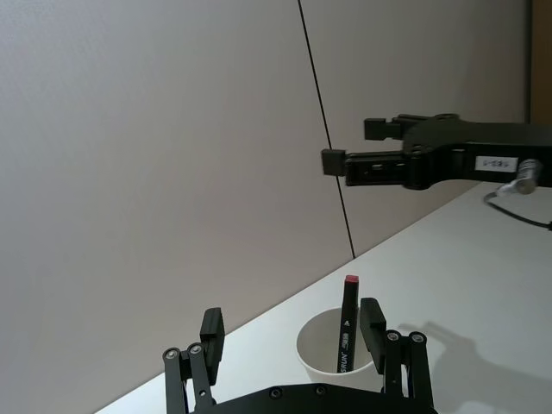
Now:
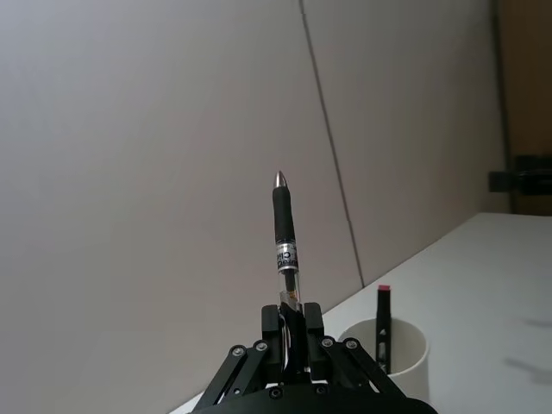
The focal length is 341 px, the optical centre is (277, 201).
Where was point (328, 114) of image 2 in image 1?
[318, 79]
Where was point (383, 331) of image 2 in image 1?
[347, 322]
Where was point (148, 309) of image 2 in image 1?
[130, 286]
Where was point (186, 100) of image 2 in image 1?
[157, 74]
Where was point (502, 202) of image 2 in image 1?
hidden
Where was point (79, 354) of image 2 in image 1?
[66, 328]
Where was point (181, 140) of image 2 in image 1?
[153, 117]
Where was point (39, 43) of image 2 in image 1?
out of view
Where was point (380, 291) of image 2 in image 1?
[347, 282]
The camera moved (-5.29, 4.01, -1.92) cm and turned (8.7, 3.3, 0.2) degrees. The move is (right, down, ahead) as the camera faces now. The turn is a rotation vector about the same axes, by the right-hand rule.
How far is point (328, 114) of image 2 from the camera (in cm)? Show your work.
In image 1: (318, 79)
Lens distortion: small
With the camera's turn undone = (318, 79) rotated by (-8.7, -3.3, -0.2) degrees = (297, 135)
Shift in x = 297 - 328 = -31 px
Pixels from centre = 297 - 277 = 20 px
Depth = (focal length × move right - pixels from centre × move ahead) / shift = (341 × (-5.29) - 20 × (-1.92)) / (-31) = (-1803.89 - (-38.4)) / (-31) = -1765.49 / (-31) = 57.0 cm
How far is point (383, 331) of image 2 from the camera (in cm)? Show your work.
In image 1: (347, 322)
Lens distortion: small
With the camera's turn undone = (347, 322) rotated by (-8.7, -3.3, -0.2) degrees = (331, 382)
Shift in x = 331 - 383 = -52 px
Pixels from centre = 331 - 277 = 54 px
Depth = (focal length × move right - pixels from centre × move ahead) / shift = (341 × (-5.29) - 54 × (-1.92)) / (-52) = (-1803.89 - (-103.68)) / (-52) = -1700.21 / (-52) = 32.7 cm
